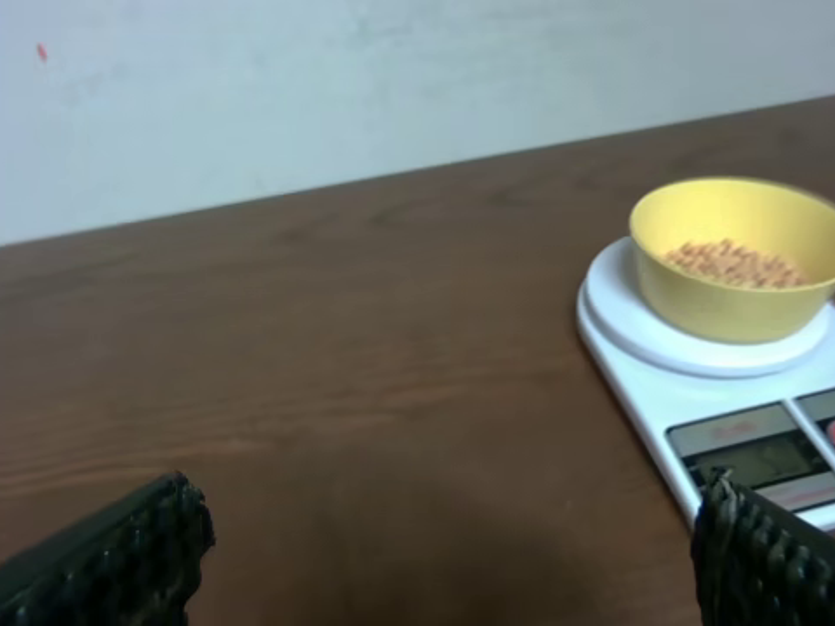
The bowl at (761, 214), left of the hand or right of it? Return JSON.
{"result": "right"}
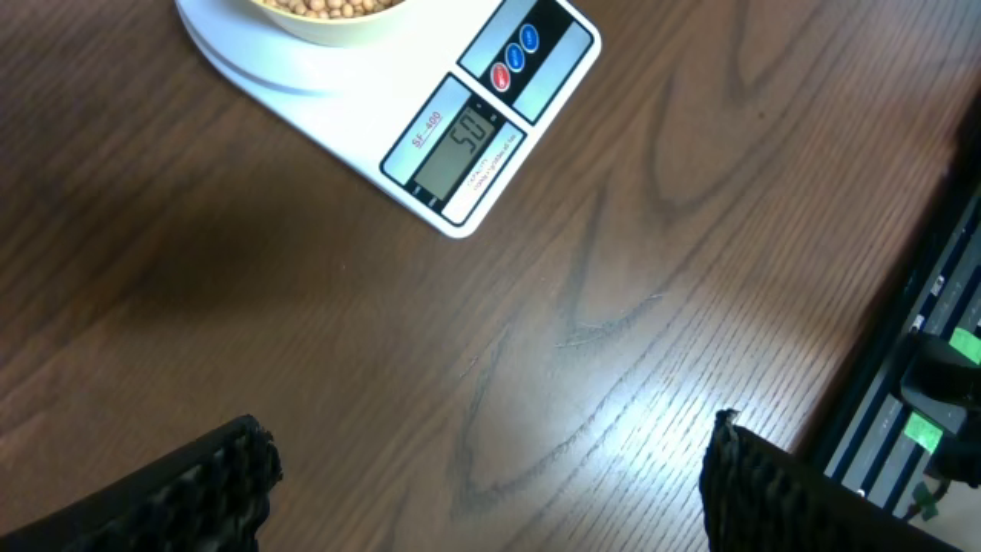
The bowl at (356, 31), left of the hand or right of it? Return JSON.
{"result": "left"}
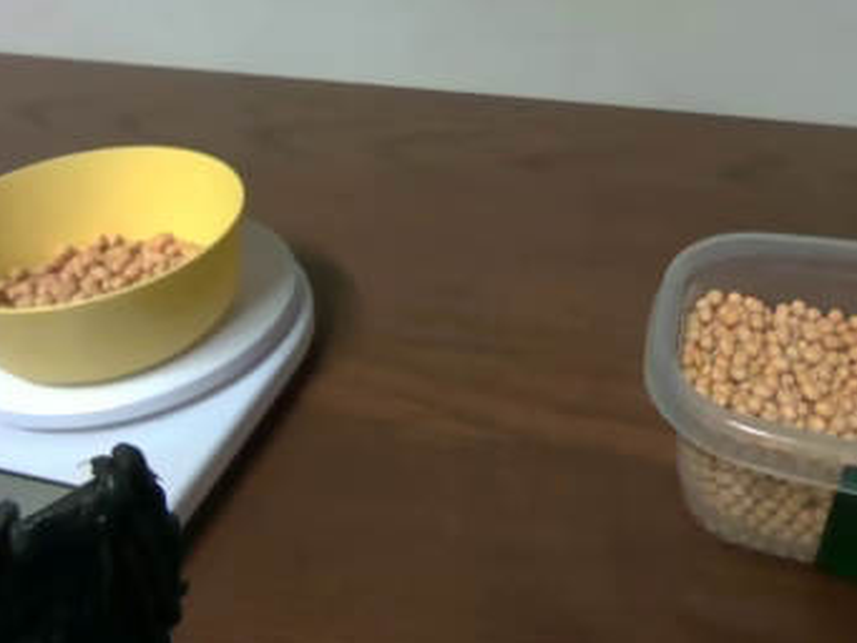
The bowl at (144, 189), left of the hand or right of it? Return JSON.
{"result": "left"}
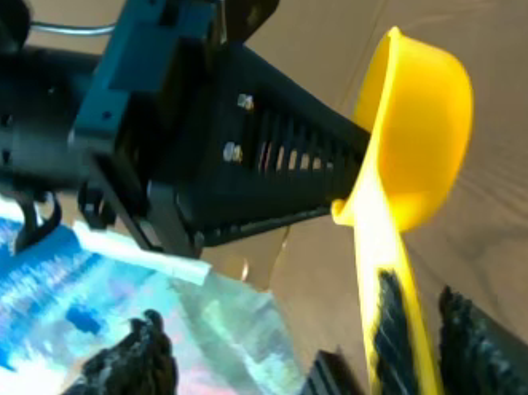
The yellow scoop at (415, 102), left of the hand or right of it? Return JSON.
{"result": "right"}
